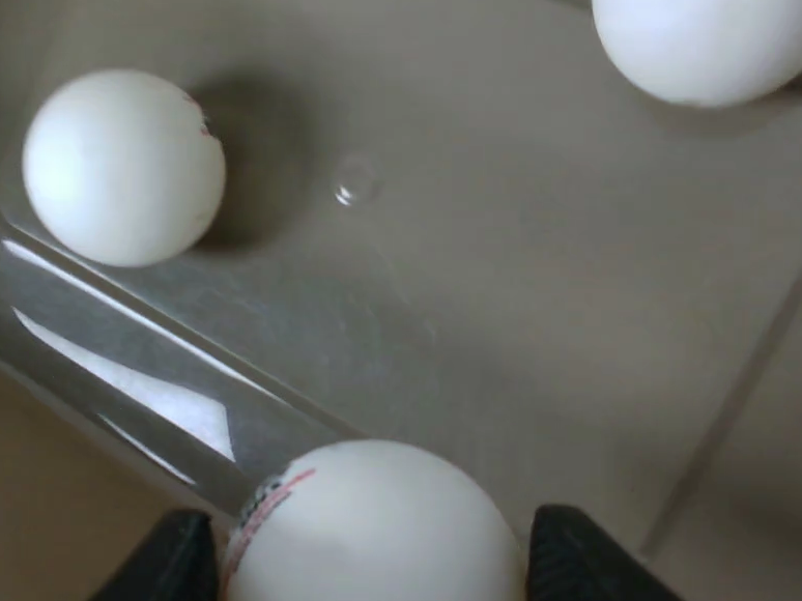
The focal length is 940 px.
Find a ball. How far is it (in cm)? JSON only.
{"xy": [123, 150], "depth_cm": 17.4}
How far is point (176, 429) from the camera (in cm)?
21.2
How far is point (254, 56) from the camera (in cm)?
20.4
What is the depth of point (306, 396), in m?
0.201
